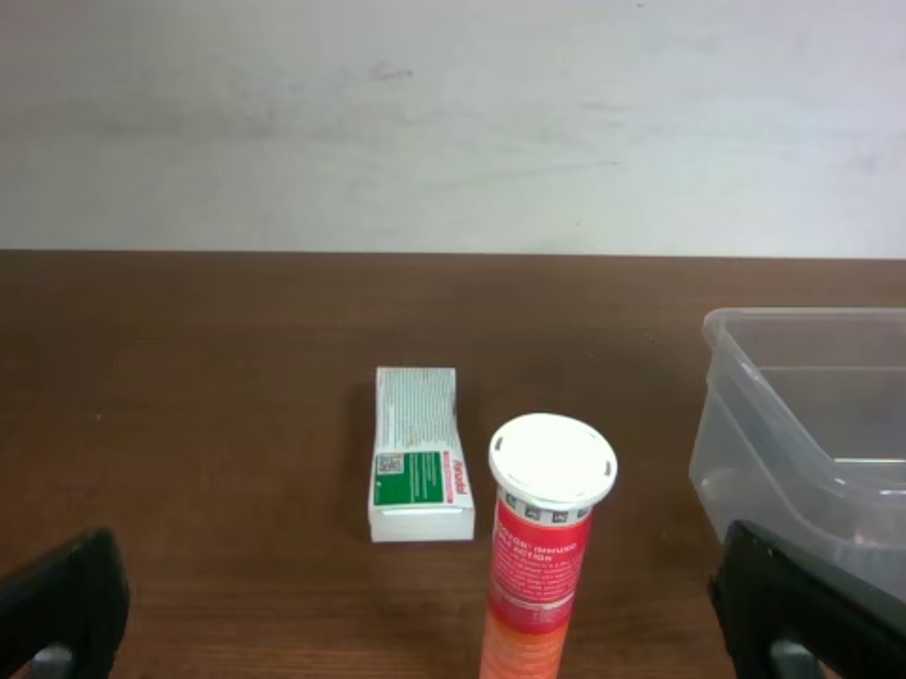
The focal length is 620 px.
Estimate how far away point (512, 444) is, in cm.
16.6
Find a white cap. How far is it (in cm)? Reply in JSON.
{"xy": [552, 459], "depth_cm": 16.2}
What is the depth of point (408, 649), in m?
0.26
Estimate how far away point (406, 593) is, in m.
0.28
